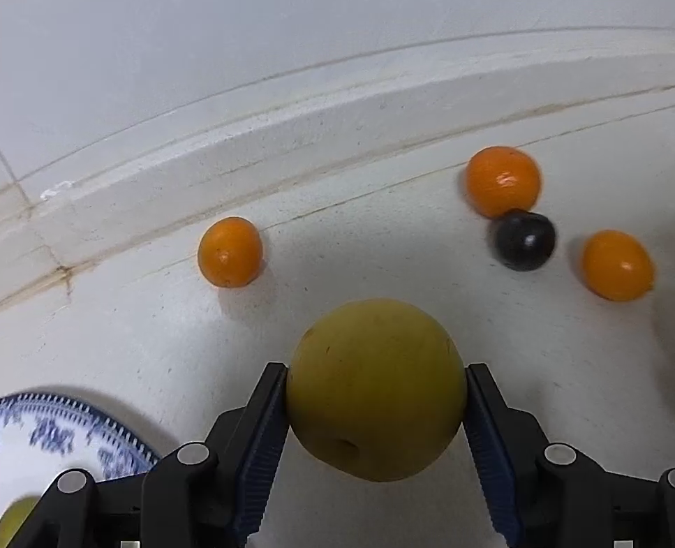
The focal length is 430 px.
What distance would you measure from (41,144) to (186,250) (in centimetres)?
10.3

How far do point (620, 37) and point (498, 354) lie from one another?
0.987ft

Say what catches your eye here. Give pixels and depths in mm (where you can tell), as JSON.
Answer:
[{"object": "raised back ledge", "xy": [310, 124], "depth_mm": 225}, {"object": "dark plum", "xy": [522, 239], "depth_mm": 177}, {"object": "large yellow-green fruit", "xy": [377, 391], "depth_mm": 96}, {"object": "yellow fruit", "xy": [15, 523]}]

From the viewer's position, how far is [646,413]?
0.138 meters

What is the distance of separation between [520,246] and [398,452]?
11.7 cm

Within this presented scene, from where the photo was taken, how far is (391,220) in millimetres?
222

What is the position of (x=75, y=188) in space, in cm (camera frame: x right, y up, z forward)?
(-14.5, 4.5, 20.1)

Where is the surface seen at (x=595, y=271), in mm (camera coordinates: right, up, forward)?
(114, 1, 165)

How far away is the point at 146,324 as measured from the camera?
0.643 feet

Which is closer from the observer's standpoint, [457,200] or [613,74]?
[457,200]

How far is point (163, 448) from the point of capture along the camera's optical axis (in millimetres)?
155

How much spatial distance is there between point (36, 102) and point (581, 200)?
0.301 metres

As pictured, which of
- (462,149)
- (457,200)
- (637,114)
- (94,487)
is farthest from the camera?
(637,114)

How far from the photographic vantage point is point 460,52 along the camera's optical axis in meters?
0.234

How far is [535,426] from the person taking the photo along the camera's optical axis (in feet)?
0.283

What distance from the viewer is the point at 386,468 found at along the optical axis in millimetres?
102

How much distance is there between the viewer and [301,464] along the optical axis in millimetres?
148

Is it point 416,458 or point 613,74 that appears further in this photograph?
point 613,74
